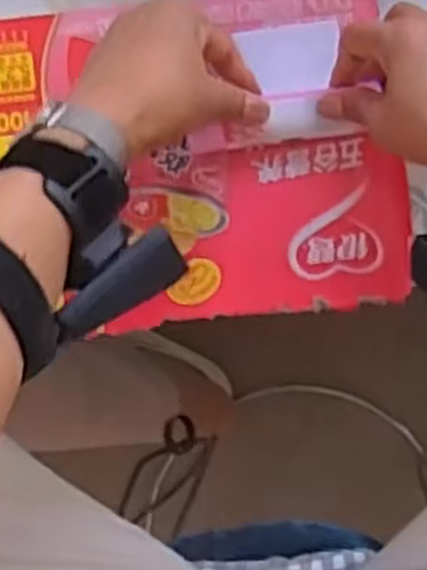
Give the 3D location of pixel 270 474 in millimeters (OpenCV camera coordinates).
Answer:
(67, 220, 1060)

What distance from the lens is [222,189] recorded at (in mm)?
576

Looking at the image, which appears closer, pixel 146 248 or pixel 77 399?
pixel 146 248

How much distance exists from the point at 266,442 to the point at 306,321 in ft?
0.488

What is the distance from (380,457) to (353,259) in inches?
21.07

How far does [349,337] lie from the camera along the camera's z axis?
1.065 meters

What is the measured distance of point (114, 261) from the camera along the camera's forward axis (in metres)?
0.439

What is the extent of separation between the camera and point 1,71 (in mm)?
588

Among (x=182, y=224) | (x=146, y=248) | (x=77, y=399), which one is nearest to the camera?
(x=146, y=248)

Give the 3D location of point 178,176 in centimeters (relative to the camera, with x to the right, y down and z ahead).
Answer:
(-2.1, -6.9, 57.9)

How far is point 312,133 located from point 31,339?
9.35 inches

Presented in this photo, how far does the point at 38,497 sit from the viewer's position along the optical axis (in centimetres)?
56.0

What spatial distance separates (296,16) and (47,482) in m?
0.327

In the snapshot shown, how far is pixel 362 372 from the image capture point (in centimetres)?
106.4

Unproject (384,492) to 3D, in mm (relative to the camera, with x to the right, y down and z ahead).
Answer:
(198, 241, 1042)

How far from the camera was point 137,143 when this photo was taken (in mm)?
437

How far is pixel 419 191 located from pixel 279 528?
0.828 feet

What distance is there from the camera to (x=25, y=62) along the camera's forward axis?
1.925 ft

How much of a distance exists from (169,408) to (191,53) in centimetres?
49.1

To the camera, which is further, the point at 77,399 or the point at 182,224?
the point at 77,399

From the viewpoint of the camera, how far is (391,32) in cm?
49.0

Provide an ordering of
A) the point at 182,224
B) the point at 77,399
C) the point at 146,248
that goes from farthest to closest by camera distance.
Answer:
1. the point at 77,399
2. the point at 182,224
3. the point at 146,248
